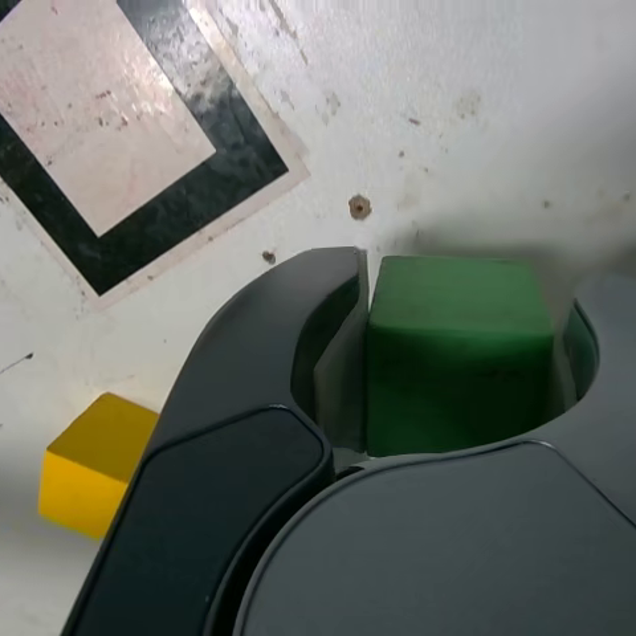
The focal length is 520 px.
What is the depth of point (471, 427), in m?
0.113
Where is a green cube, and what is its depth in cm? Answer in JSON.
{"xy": [459, 358], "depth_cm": 10.6}
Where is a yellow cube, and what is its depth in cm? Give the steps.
Location: (97, 464)
Edge pixels: (60, 525), (118, 396)
Size in the image = sqrt((118 - 60)**2 + (525 - 396)**2) = 141 px
True size ~ 5.8 cm
Depth = focal length * true size / size in the image = 520 * 5.8 / 141 = 21.4 cm
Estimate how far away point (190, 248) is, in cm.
19.3
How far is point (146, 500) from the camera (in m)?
0.066
